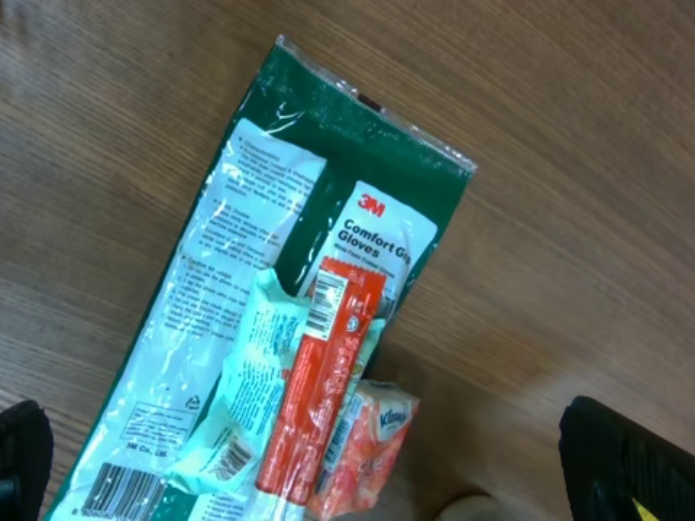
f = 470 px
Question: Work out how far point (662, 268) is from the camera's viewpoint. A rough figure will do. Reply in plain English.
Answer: Relative to the camera, point (662, 268) sits at a depth of 36 centimeters.

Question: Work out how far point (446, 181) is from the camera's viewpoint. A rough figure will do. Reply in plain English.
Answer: Relative to the camera, point (446, 181) sits at a depth of 28 centimeters.

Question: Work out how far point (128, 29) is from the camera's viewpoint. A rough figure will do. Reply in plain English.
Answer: Relative to the camera, point (128, 29) sits at a depth of 23 centimeters.

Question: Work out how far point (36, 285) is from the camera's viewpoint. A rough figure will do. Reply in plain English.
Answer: Relative to the camera, point (36, 285) sits at a depth of 23 centimeters.

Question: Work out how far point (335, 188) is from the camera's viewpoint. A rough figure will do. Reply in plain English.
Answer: Relative to the camera, point (335, 188) sits at a depth of 26 centimeters.

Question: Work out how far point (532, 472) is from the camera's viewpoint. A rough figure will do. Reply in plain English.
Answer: Relative to the camera, point (532, 472) sits at a depth of 35 centimeters.

